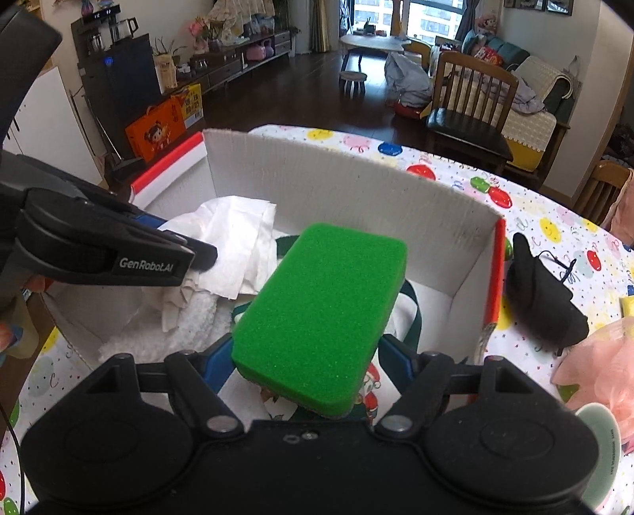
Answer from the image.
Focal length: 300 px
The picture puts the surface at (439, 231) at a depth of 21.4cm.
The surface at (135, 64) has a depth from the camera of 131.5cm.
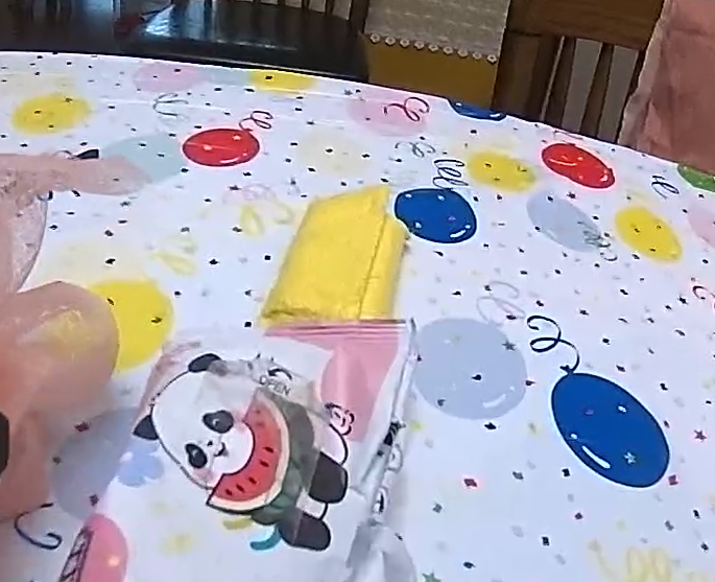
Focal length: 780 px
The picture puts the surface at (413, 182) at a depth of 36.6cm.
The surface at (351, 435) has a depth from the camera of 19.8cm.
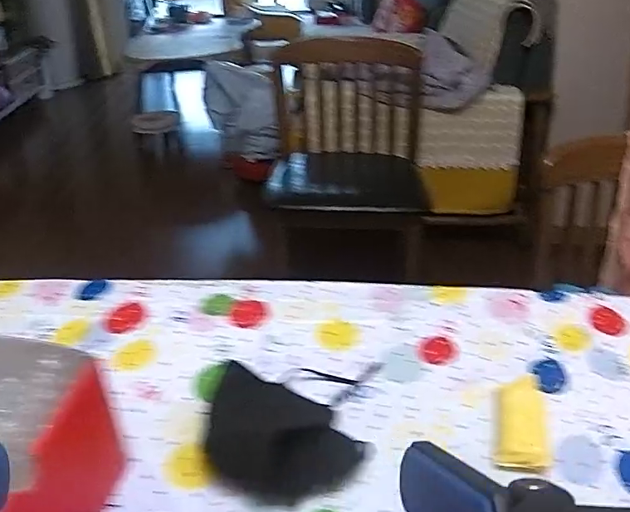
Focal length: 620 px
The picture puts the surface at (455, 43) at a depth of 202.2cm.
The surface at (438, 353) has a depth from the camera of 54.7cm.
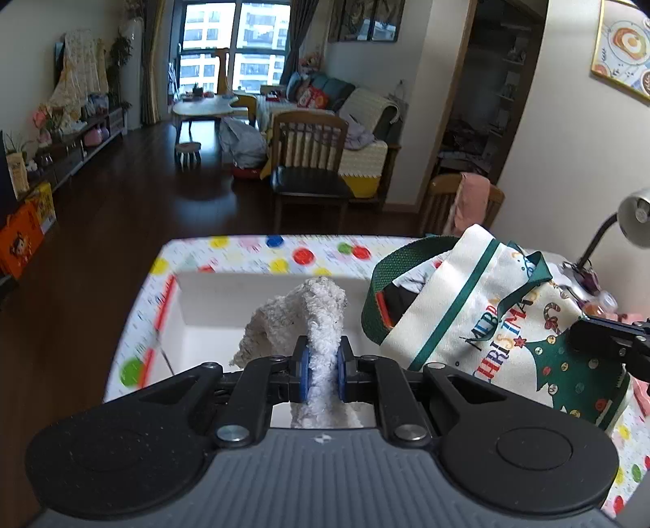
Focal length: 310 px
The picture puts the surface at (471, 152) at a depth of 304.3cm.
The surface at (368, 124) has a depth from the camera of 191.0cm.
